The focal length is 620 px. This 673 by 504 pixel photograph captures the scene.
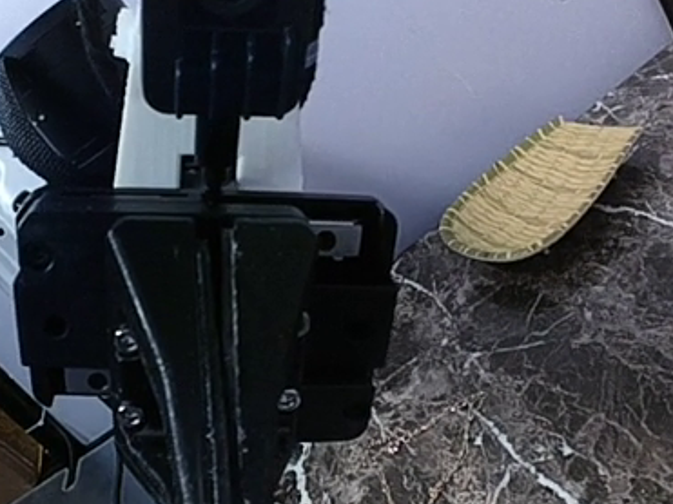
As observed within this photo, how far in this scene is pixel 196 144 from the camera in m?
0.148

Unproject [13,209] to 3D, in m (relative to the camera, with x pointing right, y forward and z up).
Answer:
(-0.165, 0.289, 0.023)

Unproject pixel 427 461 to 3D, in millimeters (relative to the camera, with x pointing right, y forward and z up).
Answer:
(69, 438, -152)

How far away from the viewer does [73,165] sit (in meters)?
0.208

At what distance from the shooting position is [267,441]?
10.1 centimetres

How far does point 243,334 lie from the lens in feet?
0.377

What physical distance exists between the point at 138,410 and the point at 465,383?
38.1 cm

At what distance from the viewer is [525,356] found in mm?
465

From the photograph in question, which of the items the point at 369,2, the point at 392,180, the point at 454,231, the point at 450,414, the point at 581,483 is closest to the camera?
the point at 581,483

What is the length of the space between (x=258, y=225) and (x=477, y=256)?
0.435 meters

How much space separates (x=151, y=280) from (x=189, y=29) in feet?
0.169

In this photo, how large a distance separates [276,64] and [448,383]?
1.337 feet

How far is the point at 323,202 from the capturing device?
0.168m

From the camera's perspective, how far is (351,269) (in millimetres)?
173

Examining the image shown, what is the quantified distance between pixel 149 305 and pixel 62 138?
11.7cm

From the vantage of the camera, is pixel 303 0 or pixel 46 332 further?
pixel 46 332

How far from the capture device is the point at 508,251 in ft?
1.736

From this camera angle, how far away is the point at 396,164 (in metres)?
0.725

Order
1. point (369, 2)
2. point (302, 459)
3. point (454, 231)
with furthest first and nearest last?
point (369, 2) → point (454, 231) → point (302, 459)

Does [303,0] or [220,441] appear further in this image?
[303,0]

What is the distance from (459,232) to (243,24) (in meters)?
0.505

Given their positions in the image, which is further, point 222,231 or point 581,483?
point 581,483

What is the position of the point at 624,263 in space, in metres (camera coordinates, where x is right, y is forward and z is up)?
(0.237, 0.474, -0.009)
